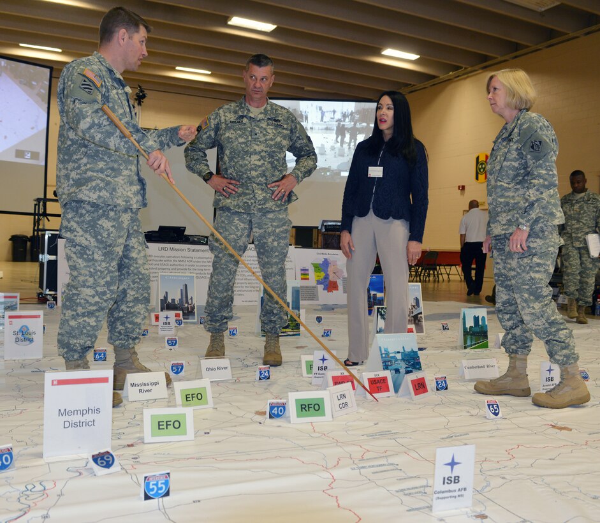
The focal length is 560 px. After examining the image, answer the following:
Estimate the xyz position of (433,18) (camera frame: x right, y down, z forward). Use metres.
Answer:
(1.92, -3.48, 8.00)

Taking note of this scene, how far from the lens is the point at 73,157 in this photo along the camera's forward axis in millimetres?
2102

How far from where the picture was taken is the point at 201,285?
17.6ft

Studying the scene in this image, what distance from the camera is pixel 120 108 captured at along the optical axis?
214 centimetres

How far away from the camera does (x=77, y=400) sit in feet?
5.11

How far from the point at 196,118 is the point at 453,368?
11.4 meters

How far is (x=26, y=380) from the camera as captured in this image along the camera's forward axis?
2533mm

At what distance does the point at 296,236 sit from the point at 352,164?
441 cm

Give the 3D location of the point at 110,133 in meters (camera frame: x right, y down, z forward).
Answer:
(-0.68, -0.46, 2.01)

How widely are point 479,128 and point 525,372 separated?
9.13 metres

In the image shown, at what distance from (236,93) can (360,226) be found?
10869 mm

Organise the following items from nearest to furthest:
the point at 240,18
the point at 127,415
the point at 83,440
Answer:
the point at 83,440 → the point at 127,415 → the point at 240,18

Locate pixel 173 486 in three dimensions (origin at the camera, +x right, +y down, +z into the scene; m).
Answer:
(-0.31, 0.55, 1.37)

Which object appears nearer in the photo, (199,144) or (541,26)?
(199,144)

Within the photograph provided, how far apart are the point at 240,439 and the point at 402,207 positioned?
4.80 ft

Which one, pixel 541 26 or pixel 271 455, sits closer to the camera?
pixel 271 455

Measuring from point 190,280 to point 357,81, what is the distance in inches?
322

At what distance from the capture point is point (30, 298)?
231 inches

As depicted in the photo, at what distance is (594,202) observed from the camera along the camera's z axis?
5516mm

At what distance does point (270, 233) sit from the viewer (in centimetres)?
300

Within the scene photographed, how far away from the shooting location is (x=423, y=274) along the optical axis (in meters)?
12.4

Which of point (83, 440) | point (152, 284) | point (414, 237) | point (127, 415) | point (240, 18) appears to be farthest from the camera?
point (240, 18)

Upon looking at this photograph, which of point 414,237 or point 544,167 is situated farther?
point 414,237
